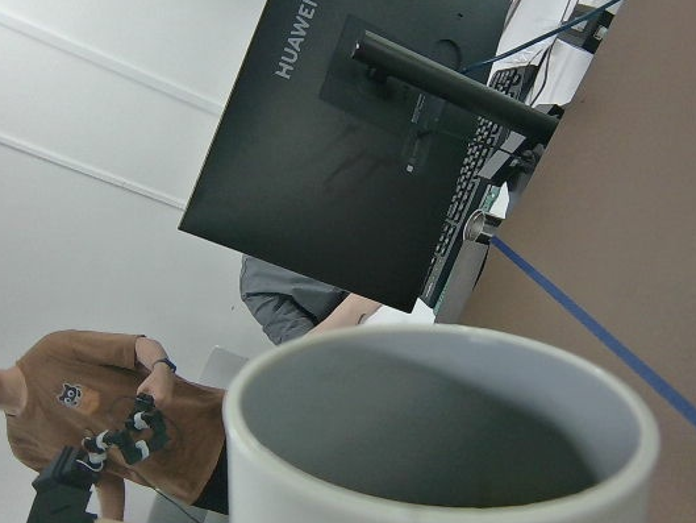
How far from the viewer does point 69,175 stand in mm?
2424

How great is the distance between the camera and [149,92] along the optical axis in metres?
2.369

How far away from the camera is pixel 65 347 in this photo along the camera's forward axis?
6.257 ft

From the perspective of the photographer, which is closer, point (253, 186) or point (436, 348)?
point (436, 348)

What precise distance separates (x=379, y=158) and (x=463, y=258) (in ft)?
0.655

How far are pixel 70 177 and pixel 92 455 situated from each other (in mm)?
1326

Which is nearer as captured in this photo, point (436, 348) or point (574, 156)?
point (436, 348)

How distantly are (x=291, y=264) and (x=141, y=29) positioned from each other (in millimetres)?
1907

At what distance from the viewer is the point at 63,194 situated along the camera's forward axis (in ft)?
8.024

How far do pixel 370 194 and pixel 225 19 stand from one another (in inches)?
72.64

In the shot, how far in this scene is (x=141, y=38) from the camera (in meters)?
2.291

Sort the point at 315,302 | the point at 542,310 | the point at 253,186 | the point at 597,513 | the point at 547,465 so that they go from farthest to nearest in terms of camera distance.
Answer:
the point at 315,302
the point at 253,186
the point at 542,310
the point at 547,465
the point at 597,513

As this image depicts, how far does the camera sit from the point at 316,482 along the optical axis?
4.25 inches

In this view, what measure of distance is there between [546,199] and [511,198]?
22.2 centimetres

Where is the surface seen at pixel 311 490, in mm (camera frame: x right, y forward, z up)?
(-6, 107, -39)

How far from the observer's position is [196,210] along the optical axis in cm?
69.9

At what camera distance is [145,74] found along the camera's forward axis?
2.331 metres

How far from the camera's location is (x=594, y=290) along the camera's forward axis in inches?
20.80

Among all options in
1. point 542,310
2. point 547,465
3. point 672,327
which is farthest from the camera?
point 542,310

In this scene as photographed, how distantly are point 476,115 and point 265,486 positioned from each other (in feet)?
2.540

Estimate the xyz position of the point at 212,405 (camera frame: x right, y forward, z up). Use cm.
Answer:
(-43.1, 197.7, -45.7)

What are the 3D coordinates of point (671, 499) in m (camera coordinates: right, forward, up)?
(0.209, 0.391, -0.154)
